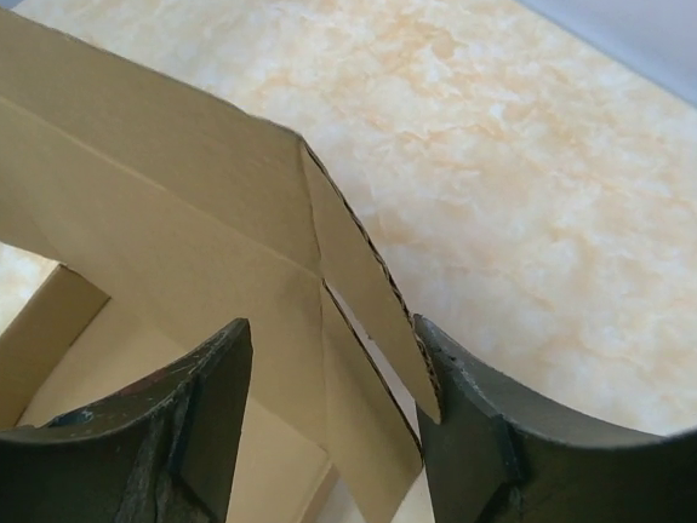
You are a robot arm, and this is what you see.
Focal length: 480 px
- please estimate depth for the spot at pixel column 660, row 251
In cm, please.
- Roughly 35.0cm.
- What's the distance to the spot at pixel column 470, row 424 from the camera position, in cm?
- Roughly 8.6cm.
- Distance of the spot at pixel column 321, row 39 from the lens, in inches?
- Roughly 18.9in.
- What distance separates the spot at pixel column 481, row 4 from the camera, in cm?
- Roughly 45.7cm.
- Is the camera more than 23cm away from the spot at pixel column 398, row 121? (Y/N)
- Y.
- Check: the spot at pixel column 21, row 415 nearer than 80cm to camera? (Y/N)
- Y.
